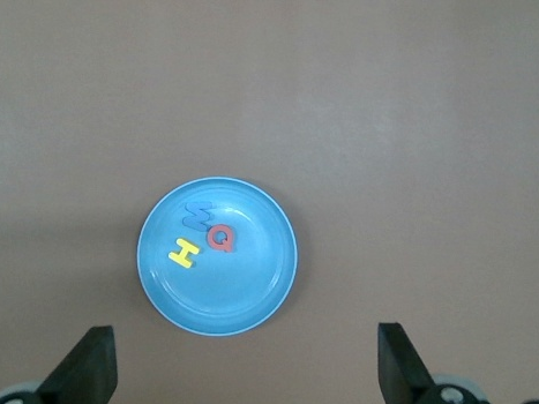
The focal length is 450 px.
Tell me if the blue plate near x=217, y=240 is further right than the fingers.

no

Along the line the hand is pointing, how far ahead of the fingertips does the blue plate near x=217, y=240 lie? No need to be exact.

Roughly 40 cm ahead of the tips.

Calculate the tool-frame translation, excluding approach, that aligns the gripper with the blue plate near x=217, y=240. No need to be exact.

It's 6 cm left and 8 cm down in the gripper's frame.

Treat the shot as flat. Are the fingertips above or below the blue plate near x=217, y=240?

In the shot, the fingertips are below the blue plate near x=217, y=240.

